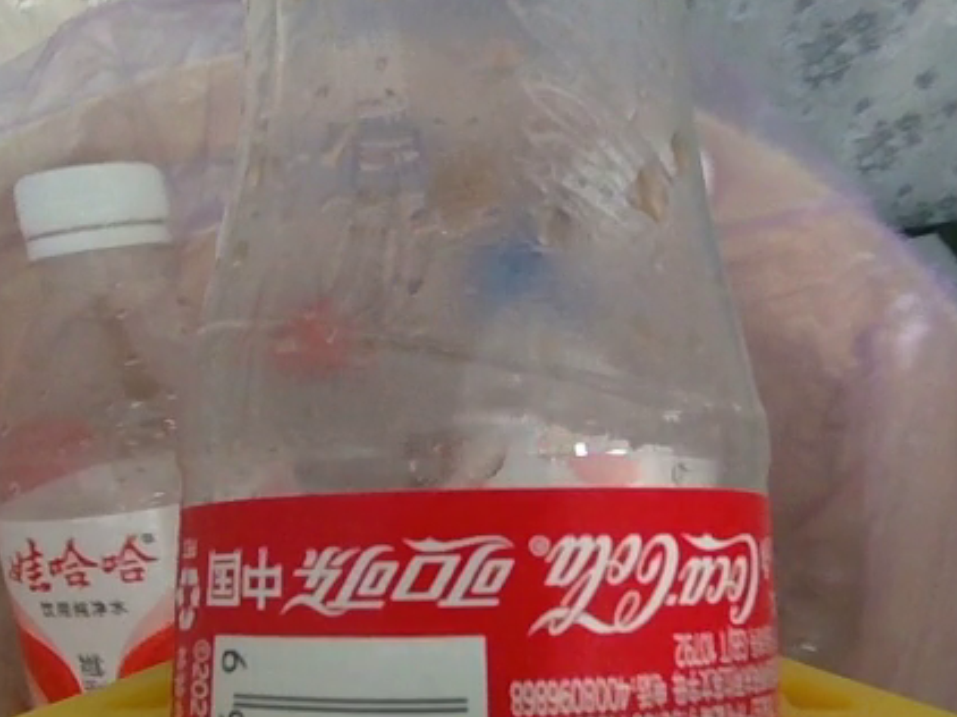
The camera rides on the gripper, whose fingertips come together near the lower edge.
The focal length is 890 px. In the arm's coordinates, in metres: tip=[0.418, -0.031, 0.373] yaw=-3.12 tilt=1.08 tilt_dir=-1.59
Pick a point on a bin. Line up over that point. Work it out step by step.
Bin: at (951, 507)
Going straight down, the gripper lands at: (474, 706)
Offset right in the picture: about 0.101 m
Offset up in the picture: about 0.058 m
Picture right, in the arm's axes = (cos(yaw), sin(yaw)) = (cos(-3.12), sin(-3.12)) = (-1.000, -0.022)
Picture up, in the arm's axes = (-sin(yaw), cos(yaw)) = (0.022, -1.000)
Move = offset right * picture right + offset up * picture up = 0.101 * (-1.000, -0.022) + 0.058 * (0.022, -1.000) = (-0.100, -0.060) m
Target = tip + move = (0.418, -0.031) + (-0.100, -0.060) = (0.318, -0.091) m
Length of the move = sqrt((-0.100)^2 + (-0.060)^2) = 0.117 m
Already lined up (within 0.02 m)? 0.117 >= 0.02, so no
